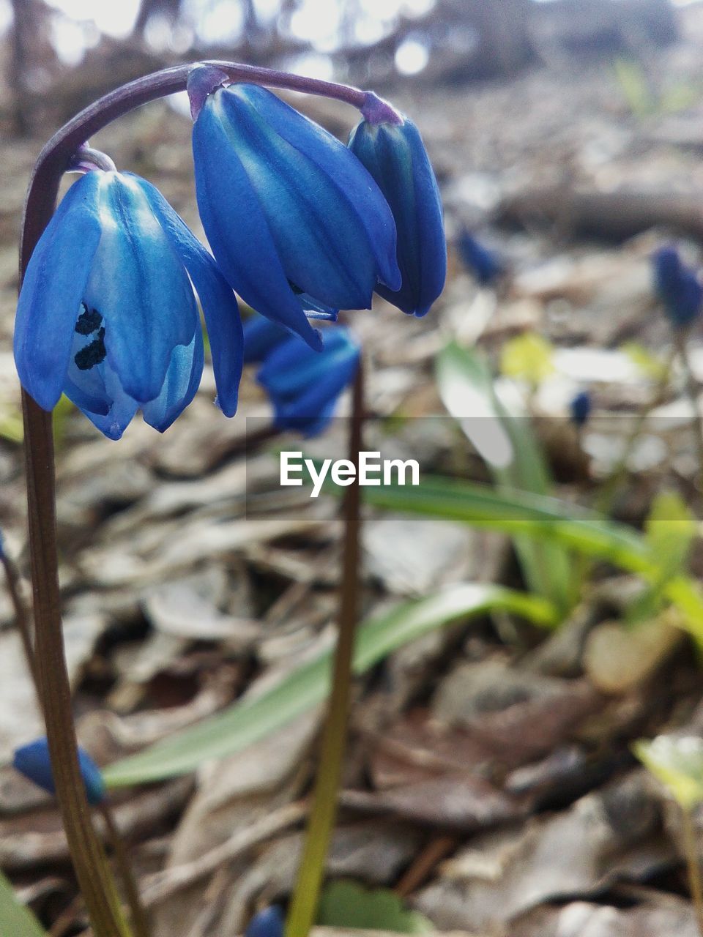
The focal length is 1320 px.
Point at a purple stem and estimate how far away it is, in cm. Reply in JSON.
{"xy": [143, 94], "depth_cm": 8.1}
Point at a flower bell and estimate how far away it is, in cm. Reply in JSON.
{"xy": [287, 206], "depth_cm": 8.0}
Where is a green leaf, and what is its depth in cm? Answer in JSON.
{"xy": [317, 680], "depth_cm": 14.5}
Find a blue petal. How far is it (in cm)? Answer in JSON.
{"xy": [240, 227], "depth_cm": 7.8}
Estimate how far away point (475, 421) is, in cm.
20.1
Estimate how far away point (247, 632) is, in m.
0.18
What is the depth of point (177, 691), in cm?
17.8
